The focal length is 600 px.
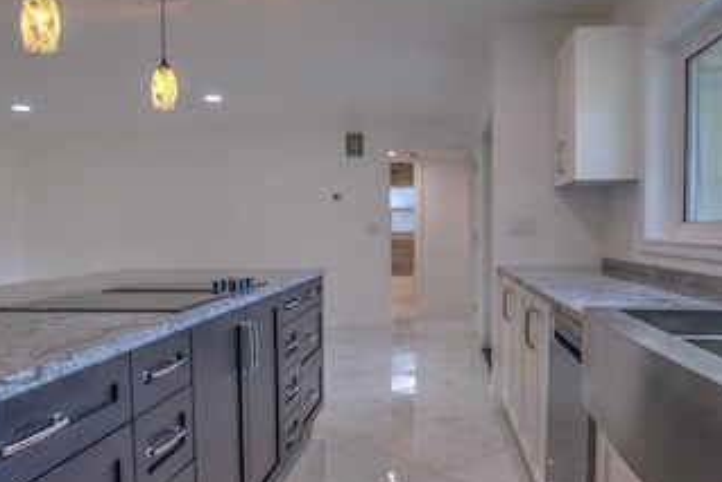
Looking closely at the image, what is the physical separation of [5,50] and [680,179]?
425cm

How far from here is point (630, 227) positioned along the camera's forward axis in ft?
10.3

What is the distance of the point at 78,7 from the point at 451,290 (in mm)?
5773

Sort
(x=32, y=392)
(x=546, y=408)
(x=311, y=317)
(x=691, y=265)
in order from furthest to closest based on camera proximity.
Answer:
1. (x=311, y=317)
2. (x=691, y=265)
3. (x=546, y=408)
4. (x=32, y=392)

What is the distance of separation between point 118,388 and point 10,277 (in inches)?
288

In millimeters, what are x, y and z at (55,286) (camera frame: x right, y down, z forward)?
(-1246, 192, 2472)

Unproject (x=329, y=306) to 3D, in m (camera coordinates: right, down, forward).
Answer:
(-0.36, 0.78, 6.93)

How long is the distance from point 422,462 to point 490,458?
1.11 feet

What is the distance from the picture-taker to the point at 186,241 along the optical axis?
7.29 metres

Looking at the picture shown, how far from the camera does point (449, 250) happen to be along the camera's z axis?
800 centimetres

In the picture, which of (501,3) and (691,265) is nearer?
(691,265)

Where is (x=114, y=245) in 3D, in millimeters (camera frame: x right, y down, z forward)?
(-3053, 78, 7521)

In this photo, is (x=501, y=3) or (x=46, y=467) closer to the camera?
(x=46, y=467)

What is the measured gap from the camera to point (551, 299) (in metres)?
2.00

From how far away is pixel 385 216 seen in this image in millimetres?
6843

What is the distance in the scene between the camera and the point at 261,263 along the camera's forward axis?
7.13 m

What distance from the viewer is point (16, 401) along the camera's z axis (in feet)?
3.06

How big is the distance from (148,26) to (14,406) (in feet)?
10.4

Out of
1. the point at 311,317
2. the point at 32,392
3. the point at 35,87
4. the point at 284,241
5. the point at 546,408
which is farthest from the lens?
the point at 284,241

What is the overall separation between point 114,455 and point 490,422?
2606 millimetres

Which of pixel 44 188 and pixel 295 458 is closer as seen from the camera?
pixel 295 458

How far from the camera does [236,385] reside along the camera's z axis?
1990mm

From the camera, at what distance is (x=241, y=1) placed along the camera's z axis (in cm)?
324
